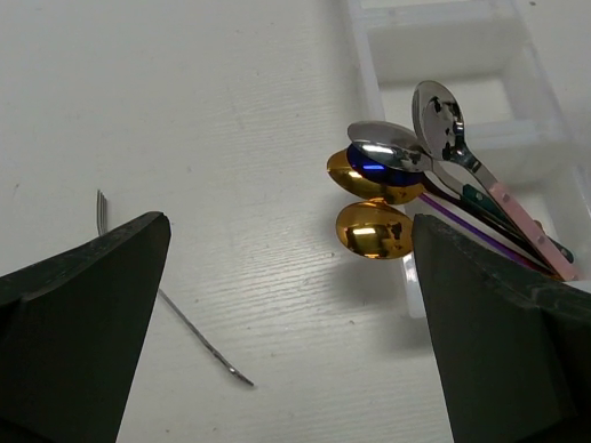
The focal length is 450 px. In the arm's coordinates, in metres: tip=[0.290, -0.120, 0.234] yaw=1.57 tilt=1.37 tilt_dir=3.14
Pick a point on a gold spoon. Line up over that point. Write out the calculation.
Gold spoon: at (373, 228)
Going straight down, the gripper lands at: (290, 327)
Gap right in the image ≈ 0.052 m
Gap up in the image ≈ 0.046 m
Image right, in the arm's axes = (cos(yaw), sin(yaw)) = (cos(1.57), sin(1.57)) = (0.001, 1.000)
Image up, in the arm's axes = (-sin(yaw), cos(yaw)) = (-1.000, 0.001)
Move = gap right × image right + gap up × image up = 0.052 × (0.001, 1.000) + 0.046 × (-1.000, 0.001) = (-0.046, 0.052) m
Target = tip + move = (0.290, -0.120) + (-0.046, 0.052) = (0.244, -0.068) m
Length of the move = √((-0.046)² + 0.052²) = 0.069 m
Lined up before moving (within 0.02 m)? 0.069 ≥ 0.02, so no
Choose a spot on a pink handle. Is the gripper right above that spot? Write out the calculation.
Pink handle: at (500, 192)
Going straight down, the gripper lands at: (290, 327)
Gap right in the image ≈ 0.149 m
Gap up in the image ≈ 0.083 m
Image right, in the arm's axes = (cos(yaw), sin(yaw)) = (cos(1.57), sin(1.57)) = (0.001, 1.000)
Image up, in the arm's axes = (-sin(yaw), cos(yaw)) = (-1.000, 0.001)
Move = gap right × image right + gap up × image up = 0.149 × (0.001, 1.000) + 0.083 × (-1.000, 0.001) = (-0.083, 0.149) m
Target = tip + move = (0.290, -0.120) + (-0.083, 0.149) = (0.207, 0.029) m
Length of the move = √((-0.083)² + 0.149²) = 0.171 m
Lined up (within 0.02 m)? 0.171 ≥ 0.02, so no
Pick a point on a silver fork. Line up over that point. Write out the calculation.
Silver fork: at (101, 211)
Going straight down, the gripper lands at: (290, 327)
Gap right in the image ≈ -0.166 m
Gap up in the image ≈ 0.093 m
Image right, in the arm's axes = (cos(yaw), sin(yaw)) = (cos(1.57), sin(1.57)) = (0.001, 1.000)
Image up, in the arm's axes = (-sin(yaw), cos(yaw)) = (-1.000, 0.001)
Move = gap right × image right + gap up × image up = -0.166 × (0.001, 1.000) + 0.093 × (-1.000, 0.001) = (-0.093, -0.166) m
Target = tip + move = (0.290, -0.120) + (-0.093, -0.166) = (0.197, -0.286) m
Length of the move = √((-0.093)² + (-0.166)²) = 0.190 m
Lined up before moving (within 0.02 m)? 0.190 ≥ 0.02, so no
